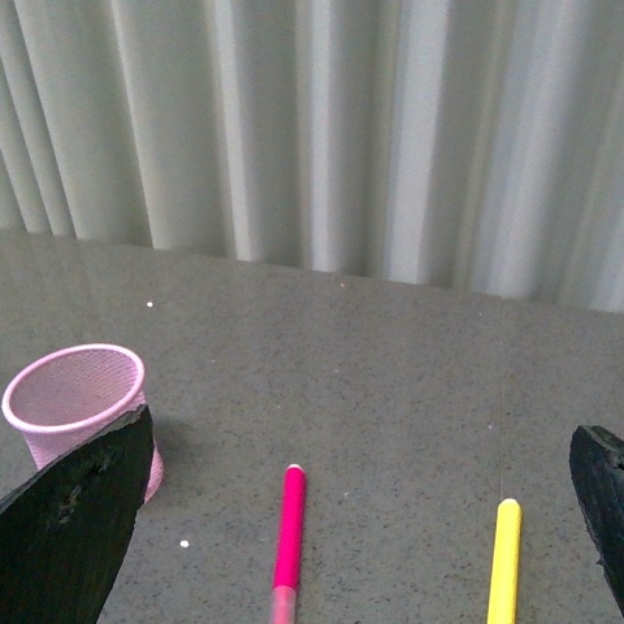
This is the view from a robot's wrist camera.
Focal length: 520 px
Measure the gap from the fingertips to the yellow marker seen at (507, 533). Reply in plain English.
The Euclidean distance from the gripper fingertips to the yellow marker seen at (507, 533) is 297 mm.
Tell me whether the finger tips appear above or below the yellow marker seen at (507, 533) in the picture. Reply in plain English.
In the picture, the finger tips are above the yellow marker seen at (507, 533).
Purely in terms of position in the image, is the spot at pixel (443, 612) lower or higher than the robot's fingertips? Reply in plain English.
The spot at pixel (443, 612) is lower in the image.
